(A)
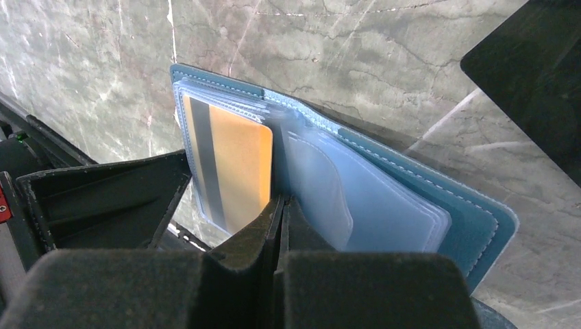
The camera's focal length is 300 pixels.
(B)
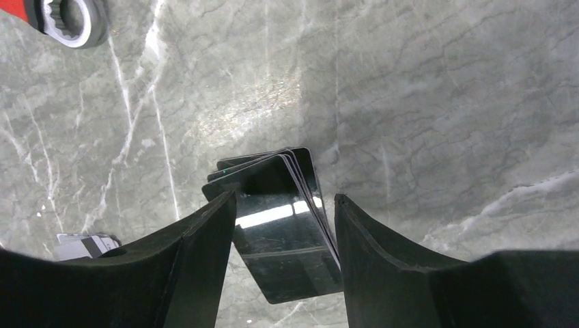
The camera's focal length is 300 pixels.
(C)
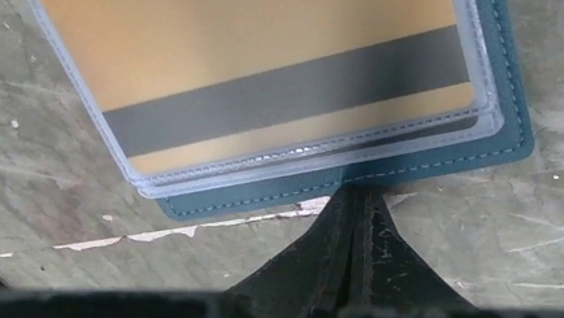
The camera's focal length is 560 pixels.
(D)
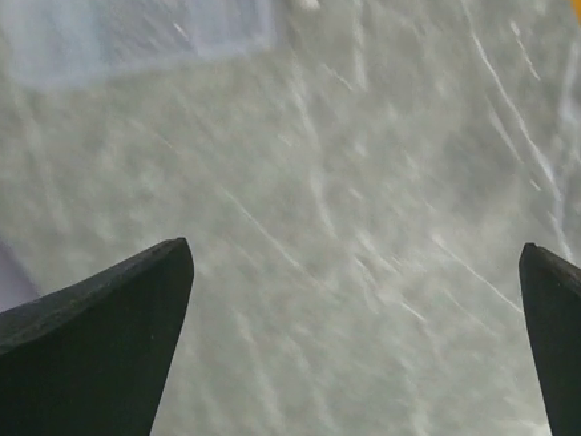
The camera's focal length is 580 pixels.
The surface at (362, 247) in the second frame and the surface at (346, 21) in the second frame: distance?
It's about 3.6 in.
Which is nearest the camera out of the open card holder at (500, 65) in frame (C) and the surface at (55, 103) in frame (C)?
It's the open card holder at (500, 65) in frame (C).
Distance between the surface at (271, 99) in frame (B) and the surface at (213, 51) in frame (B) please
Approximately 1.4 in.
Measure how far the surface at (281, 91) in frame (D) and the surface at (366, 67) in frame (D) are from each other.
It comes to 2.5 in.
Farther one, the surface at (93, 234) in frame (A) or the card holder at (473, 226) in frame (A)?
That would be the surface at (93, 234) in frame (A).
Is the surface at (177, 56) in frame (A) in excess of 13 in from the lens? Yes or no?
no
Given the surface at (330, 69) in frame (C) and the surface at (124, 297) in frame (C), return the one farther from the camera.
That would be the surface at (330, 69) in frame (C).
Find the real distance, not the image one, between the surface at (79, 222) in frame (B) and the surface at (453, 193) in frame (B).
Straight line: 9.7 in.
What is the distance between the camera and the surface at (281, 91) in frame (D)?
Looks like 15.6 in.
